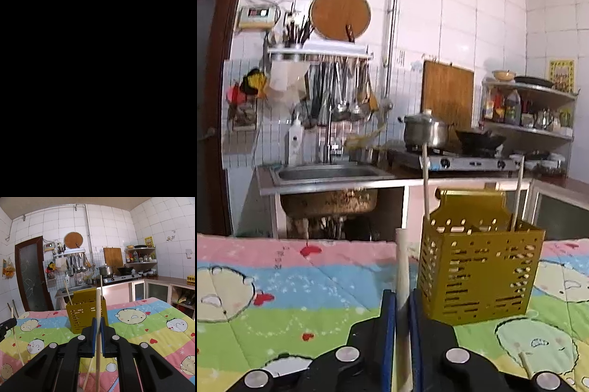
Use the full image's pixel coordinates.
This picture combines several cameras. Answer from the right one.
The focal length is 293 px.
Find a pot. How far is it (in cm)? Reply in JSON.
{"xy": [424, 131], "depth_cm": 144.2}
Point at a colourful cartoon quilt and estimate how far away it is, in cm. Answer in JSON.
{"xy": [222, 331], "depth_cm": 29.4}
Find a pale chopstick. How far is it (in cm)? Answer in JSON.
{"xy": [401, 266], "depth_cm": 13.3}
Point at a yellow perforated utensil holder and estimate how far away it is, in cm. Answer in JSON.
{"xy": [480, 276], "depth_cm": 35.0}
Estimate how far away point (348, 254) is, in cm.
51.6
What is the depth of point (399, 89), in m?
1.680
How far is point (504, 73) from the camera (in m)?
1.830
